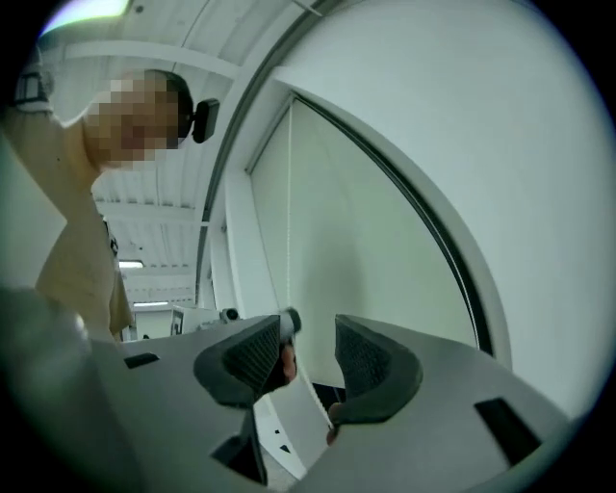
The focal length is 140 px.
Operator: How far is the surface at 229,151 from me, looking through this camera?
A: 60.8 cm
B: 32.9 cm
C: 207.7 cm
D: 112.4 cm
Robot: D
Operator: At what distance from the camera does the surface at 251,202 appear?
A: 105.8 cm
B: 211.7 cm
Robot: A
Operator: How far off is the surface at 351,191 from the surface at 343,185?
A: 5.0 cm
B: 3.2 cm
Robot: A
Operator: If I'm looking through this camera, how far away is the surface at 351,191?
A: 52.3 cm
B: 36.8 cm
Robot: A
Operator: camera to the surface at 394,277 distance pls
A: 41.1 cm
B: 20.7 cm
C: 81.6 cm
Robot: A
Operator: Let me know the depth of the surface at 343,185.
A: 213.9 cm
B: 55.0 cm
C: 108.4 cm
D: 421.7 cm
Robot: B
